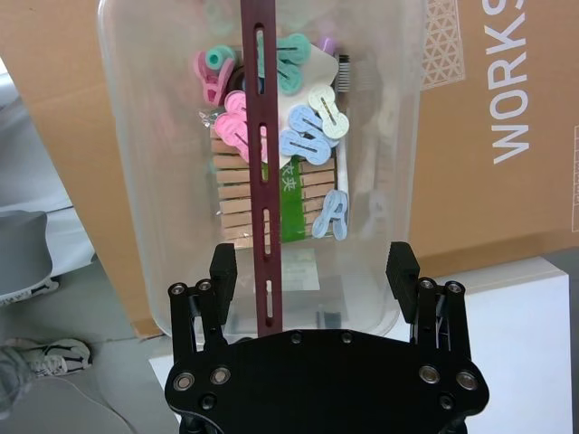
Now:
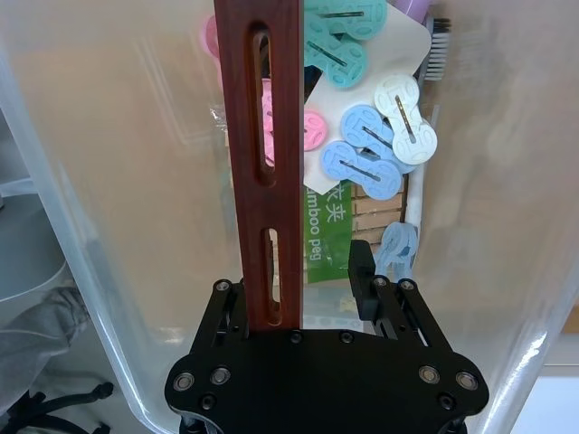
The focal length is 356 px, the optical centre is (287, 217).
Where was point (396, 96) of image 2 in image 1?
[321, 97]
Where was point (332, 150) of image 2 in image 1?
[284, 135]
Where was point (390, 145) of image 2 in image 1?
[321, 128]
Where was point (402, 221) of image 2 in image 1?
[335, 188]
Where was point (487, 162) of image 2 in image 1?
[385, 144]
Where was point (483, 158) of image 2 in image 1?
[382, 142]
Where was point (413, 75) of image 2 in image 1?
[330, 85]
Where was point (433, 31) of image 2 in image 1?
[339, 61]
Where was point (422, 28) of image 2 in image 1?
[332, 58]
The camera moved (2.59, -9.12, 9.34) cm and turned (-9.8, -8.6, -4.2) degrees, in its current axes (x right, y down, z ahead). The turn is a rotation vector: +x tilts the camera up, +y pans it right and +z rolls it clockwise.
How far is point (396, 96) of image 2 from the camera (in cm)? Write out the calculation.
In image 1: (321, 97)
Lens distortion: small
Without the rotation = (321, 97) rotated by (9.8, 8.6, 4.2) degrees = (393, 25)
Disparity in y = 25 − 96 = -71 px
Pixels from centre = 25 − 217 = -192 px
Depth = (focal length × move down − pixels from centre × move ahead) / disparity = (356 × (-9.12) − (-192) × 9.34) / (-71) = (-3246.72 − (-1793.28)) / (-71) = -1453.44 / (-71) = 20.5 cm
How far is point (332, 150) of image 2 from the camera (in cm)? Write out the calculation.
In image 1: (284, 135)
Lens distortion: small
Without the rotation = (284, 135) rotated by (9.8, 8.6, 4.2) degrees = (348, 68)
Disparity in y = 68 − 150 = -82 px
Pixels from centre = 68 − 217 = -149 px
Depth = (focal length × move down − pixels from centre × move ahead) / disparity = (356 × (-9.12) − (-149) × 9.34) / (-82) = (-3246.72 − (-1391.66)) / (-82) = -1855.06 / (-82) = 22.6 cm
